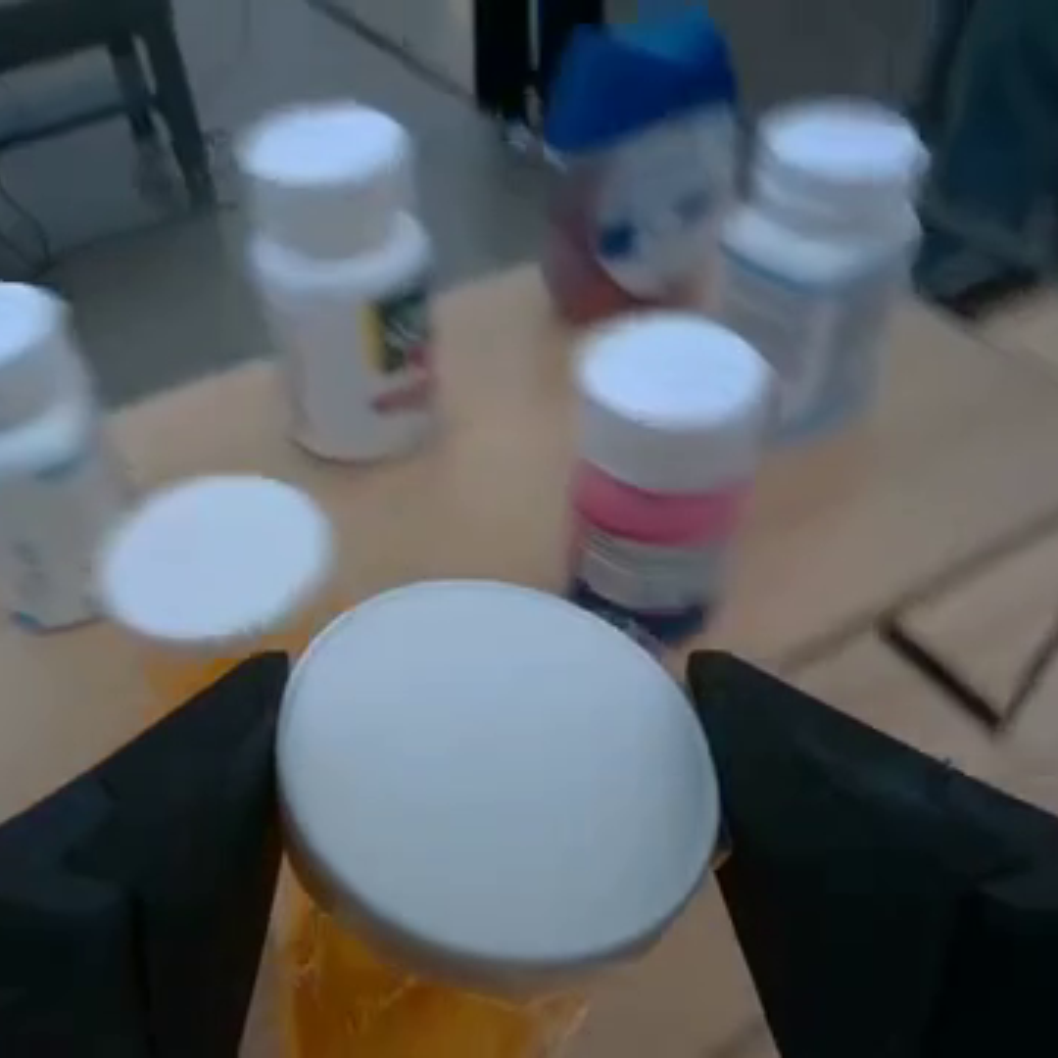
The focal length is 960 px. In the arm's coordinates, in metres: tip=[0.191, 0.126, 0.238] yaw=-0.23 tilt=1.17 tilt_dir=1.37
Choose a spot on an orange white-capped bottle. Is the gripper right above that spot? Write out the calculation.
Orange white-capped bottle: at (477, 809)
Spot straight below the gripper: (497, 703)
Error right in the image ≈ -0.003 m
Error up in the image ≈ -0.019 m
Image right, in the arm's axes = (cos(yaw), sin(yaw)) = (cos(-0.23), sin(-0.23)) = (0.974, -0.228)
Image up, in the arm's axes = (-sin(yaw), cos(yaw)) = (0.228, 0.974)
Move = error right × image right + error up × image up = -0.003 × (0.974, -0.228) + (-0.019) × (0.228, 0.974) = (-0.007, -0.018) m
Target = tip + move = (0.191, 0.126) + (-0.007, -0.018) = (0.184, 0.108) m
Distance to move = √((-0.007)² + (-0.018)²) = 0.019 m
Lined up (within 0.02 m)? 0.019 < 0.02, so yes
